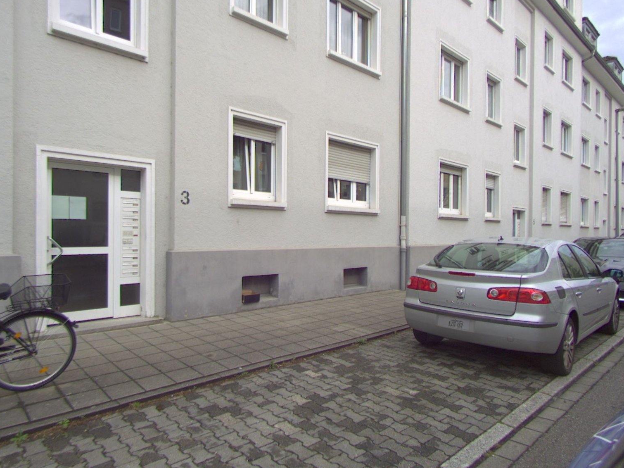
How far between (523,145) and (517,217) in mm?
2704

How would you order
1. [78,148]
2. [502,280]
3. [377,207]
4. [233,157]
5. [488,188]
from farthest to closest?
1. [488,188]
2. [377,207]
3. [233,157]
4. [78,148]
5. [502,280]

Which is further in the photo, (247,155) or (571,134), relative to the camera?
(571,134)

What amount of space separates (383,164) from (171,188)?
5478 mm

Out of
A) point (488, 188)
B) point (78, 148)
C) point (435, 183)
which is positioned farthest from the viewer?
point (488, 188)

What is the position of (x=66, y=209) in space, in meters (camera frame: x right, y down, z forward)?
(-3.34, -0.32, 5.30)

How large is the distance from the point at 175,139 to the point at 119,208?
4.22 feet

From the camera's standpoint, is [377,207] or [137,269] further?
[377,207]

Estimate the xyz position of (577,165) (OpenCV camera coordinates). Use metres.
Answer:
(12.61, -3.14, 20.77)

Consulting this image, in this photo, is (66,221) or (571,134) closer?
(66,221)

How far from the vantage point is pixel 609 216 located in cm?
2709

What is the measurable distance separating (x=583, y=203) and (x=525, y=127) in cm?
868

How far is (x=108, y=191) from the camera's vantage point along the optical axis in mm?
5613

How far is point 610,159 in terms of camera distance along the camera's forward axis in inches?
1073

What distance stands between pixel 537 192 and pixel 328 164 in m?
11.8

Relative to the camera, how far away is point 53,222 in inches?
204

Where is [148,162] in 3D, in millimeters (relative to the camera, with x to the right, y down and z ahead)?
(-2422, -1017, 5876)

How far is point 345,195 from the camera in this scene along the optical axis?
1024 centimetres

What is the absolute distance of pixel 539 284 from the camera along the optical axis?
4356mm

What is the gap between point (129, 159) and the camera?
5679mm

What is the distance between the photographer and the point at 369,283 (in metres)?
9.37

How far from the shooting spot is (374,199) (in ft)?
32.0

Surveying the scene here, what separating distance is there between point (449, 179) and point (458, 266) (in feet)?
26.2
